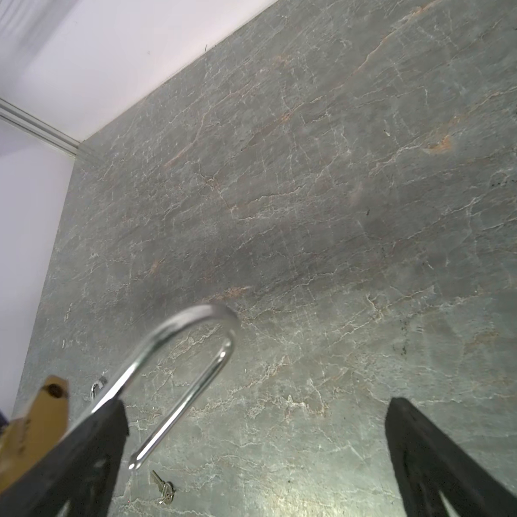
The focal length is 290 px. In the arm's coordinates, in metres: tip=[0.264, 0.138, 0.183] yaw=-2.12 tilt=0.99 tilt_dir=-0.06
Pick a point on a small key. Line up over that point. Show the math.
Small key: at (166, 487)
Going straight down, the gripper lands at: (382, 386)
Offset right in the picture ≈ -0.243 m
Offset up in the picture ≈ -0.102 m
Picture right, in the arm's axes = (cos(yaw), sin(yaw)) = (cos(-2.12), sin(-2.12)) = (-0.522, -0.853)
Picture up, in the arm's axes = (-sin(yaw), cos(yaw)) = (0.853, -0.522)
Move = offset right × picture right + offset up × picture up = -0.243 × (-0.522, -0.853) + (-0.102) × (0.853, -0.522) = (0.040, 0.261) m
New position = tip + move = (0.264, 0.138) + (0.040, 0.261) = (0.304, 0.399) m
Distance to move = √(0.040² + 0.261²) = 0.264 m
Lined up before the move (within 0.02 m)? 0.264 ≥ 0.02, so no
